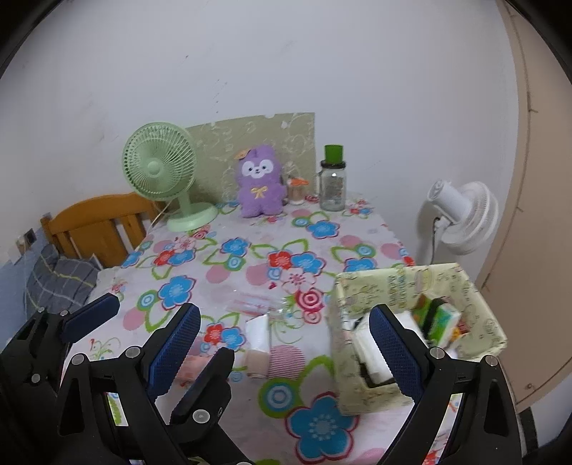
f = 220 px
[request] Of the spot at pixel (115, 216) and the spot at pixel (400, 84), which is a longer way from the camera? Use a full sentence.
[reply] Of the spot at pixel (115, 216) and the spot at pixel (400, 84), the one farther from the camera is the spot at pixel (115, 216).
[request] Determine whether the box at pixel (404, 286) is positioned at a distance of less than 50cm from the camera. Write 1 for yes and 0 for no.
[reply] 1
[request] depth of the spot at pixel (422, 168) relative to the spot at pixel (390, 112), how much more
I need it in cm. Use a full sentence.
[reply] The depth offset of the spot at pixel (422, 168) relative to the spot at pixel (390, 112) is 10.3cm.
[request] What's the depth to the spot at pixel (320, 179) in cm? Use a full sentence.
[reply] The camera is separated from the spot at pixel (320, 179) by 58.9cm.
[request] What depth would a depth sensor at the camera report for the spot at pixel (254, 327) in cm? Use a full sentence.
[reply] The camera is separated from the spot at pixel (254, 327) by 29.9cm.
[request] What's the depth to the spot at pixel (123, 338) in cm? Use a full sentence.
[reply] The range from the camera to the spot at pixel (123, 338) is 29.1cm.
[request] I need the actual distance from the box at pixel (404, 286) to the spot at pixel (400, 84), not the on-screen one. I need it in cm. Use a full sentence.
[reply] Going straight from the box at pixel (404, 286) to the spot at pixel (400, 84) covers 67.7cm.
[request] How much distance lies between the spot at pixel (115, 216) and the spot at pixel (422, 168), point to point in cm? Use a full sentence.
[reply] The distance of the spot at pixel (115, 216) from the spot at pixel (422, 168) is about 123.4cm.
